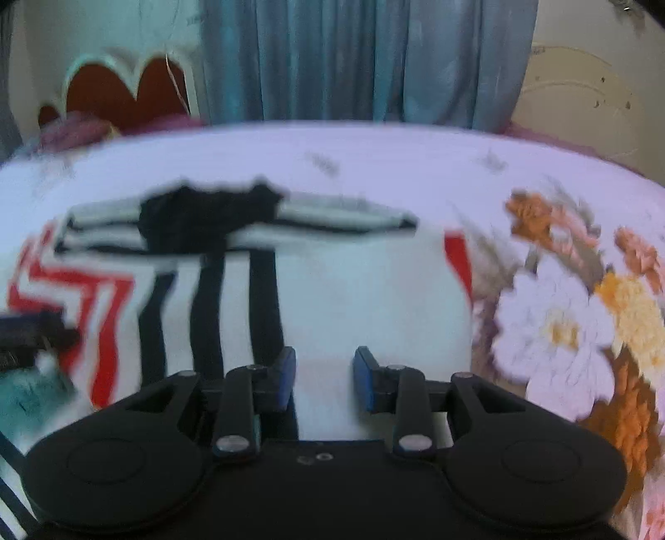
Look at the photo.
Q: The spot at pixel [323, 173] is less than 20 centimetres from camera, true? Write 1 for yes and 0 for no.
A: 0
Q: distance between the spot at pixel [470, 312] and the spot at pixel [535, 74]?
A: ~162.7 centimetres.
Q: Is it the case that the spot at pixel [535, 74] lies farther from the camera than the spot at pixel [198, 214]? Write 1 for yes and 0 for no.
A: 1
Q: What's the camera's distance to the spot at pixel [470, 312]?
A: ~18.3 centimetres.
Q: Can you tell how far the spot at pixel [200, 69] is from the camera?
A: ~120.7 centimetres.
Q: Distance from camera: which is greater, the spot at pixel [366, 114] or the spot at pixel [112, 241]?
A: The spot at pixel [366, 114].
